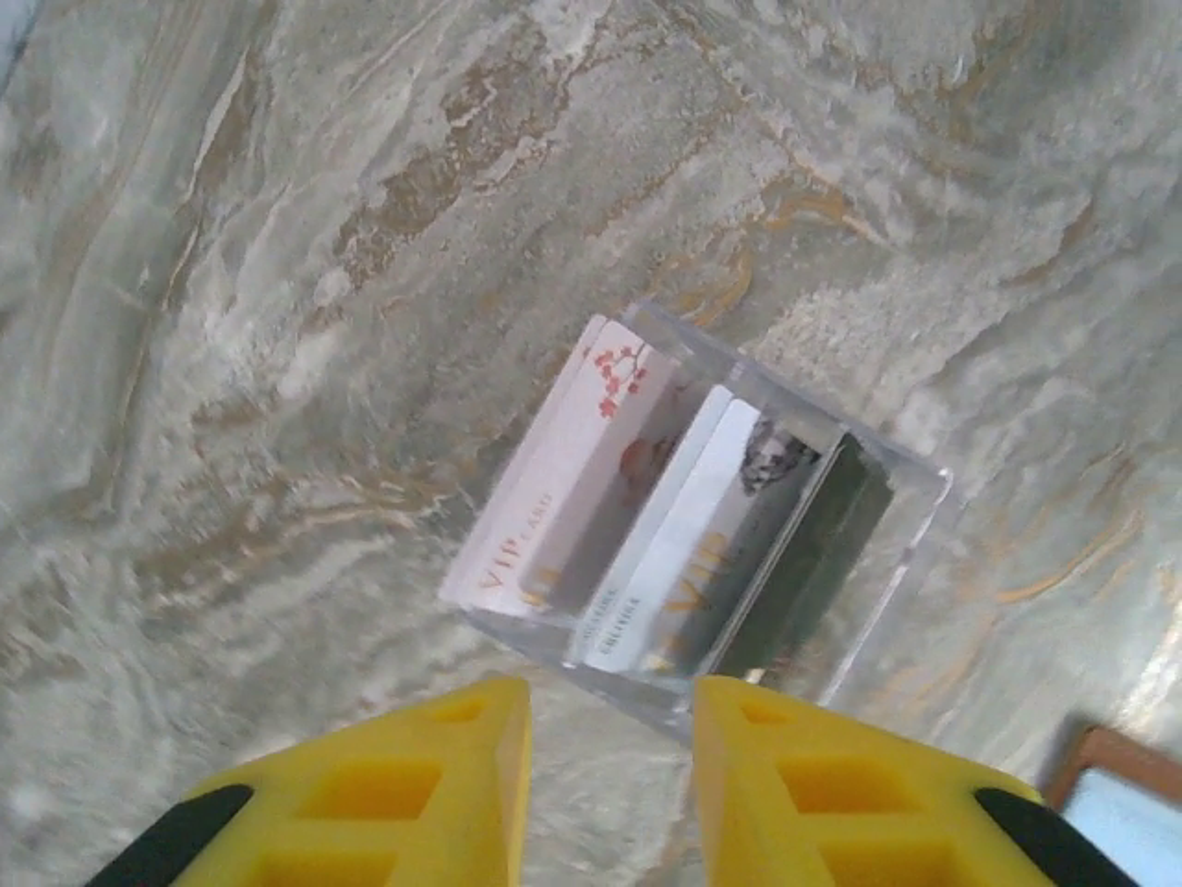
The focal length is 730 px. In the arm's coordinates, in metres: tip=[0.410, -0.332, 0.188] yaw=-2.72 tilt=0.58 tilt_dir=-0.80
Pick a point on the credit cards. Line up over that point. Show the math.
Credit cards: pixel (675, 527)
Going straight down, the gripper lands at: (701, 601)
Gap right in the picture ≈ -0.005 m
Gap up in the picture ≈ 0.022 m
Picture right, in the arm's axes = (cos(yaw), sin(yaw)) = (cos(-2.72), sin(-2.72)) = (-0.912, -0.409)
Picture up, in the arm's axes = (-sin(yaw), cos(yaw)) = (0.409, -0.912)
Move = gap right × picture right + gap up × picture up = -0.005 × (-0.912, -0.409) + 0.022 × (0.409, -0.912) = (0.014, -0.018) m
Target = tip + move = (0.410, -0.332) + (0.014, -0.018) = (0.424, -0.350) m
Length of the move = √(0.014² + (-0.018)²) = 0.023 m
Lined up to begin with (within 0.02 m)? 0.023 ≥ 0.02, so no
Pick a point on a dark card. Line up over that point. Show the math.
Dark card: pixel (813, 555)
Going straight down, the gripper lands at: (701, 601)
Gap right in the picture ≈ 0.033 m
Gap up in the picture ≈ 0.014 m
Picture right, in the arm's axes = (cos(yaw), sin(yaw)) = (cos(-2.72), sin(-2.72)) = (-0.912, -0.409)
Picture up, in the arm's axes = (-sin(yaw), cos(yaw)) = (0.409, -0.912)
Move = gap right × picture right + gap up × picture up = 0.033 × (-0.912, -0.409) + 0.014 × (0.409, -0.912) = (-0.024, -0.026) m
Target = tip + move = (0.410, -0.332) + (-0.024, -0.026) = (0.386, -0.358) m
Length of the move = √((-0.024)² + (-0.026)²) = 0.035 m
Lined up to begin with (within 0.02 m)? 0.035 ≥ 0.02, so no
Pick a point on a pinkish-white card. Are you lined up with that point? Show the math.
Pinkish-white card: pixel (564, 462)
Going straight down, the gripper lands at: (701, 601)
Gap right in the picture ≈ -0.035 m
Gap up in the picture ≈ 0.040 m
Picture right, in the arm's axes = (cos(yaw), sin(yaw)) = (cos(-2.72), sin(-2.72)) = (-0.912, -0.409)
Picture up, in the arm's axes = (-sin(yaw), cos(yaw)) = (0.409, -0.912)
Move = gap right × picture right + gap up × picture up = -0.035 × (-0.912, -0.409) + 0.040 × (0.409, -0.912) = (0.048, -0.022) m
Target = tip + move = (0.410, -0.332) + (0.048, -0.022) = (0.458, -0.354) m
Length of the move = √(0.048² + (-0.022)²) = 0.053 m
Lined up (within 0.02 m)? 0.053 ≥ 0.02, so no
